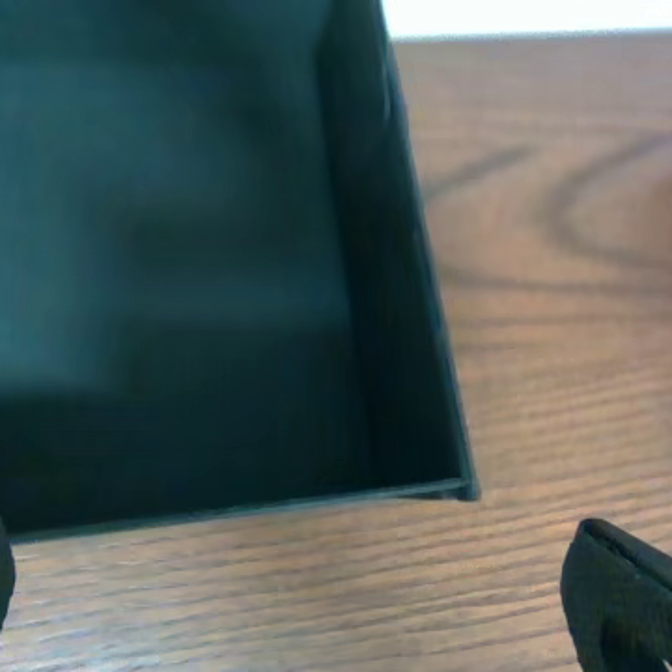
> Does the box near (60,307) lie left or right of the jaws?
left
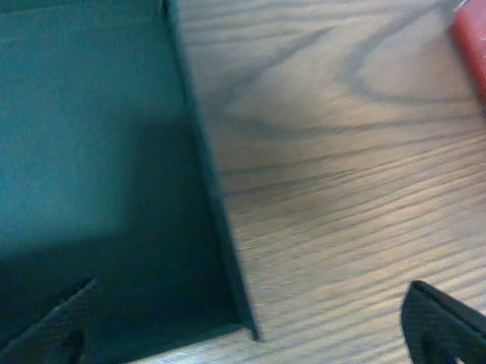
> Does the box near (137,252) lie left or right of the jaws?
left
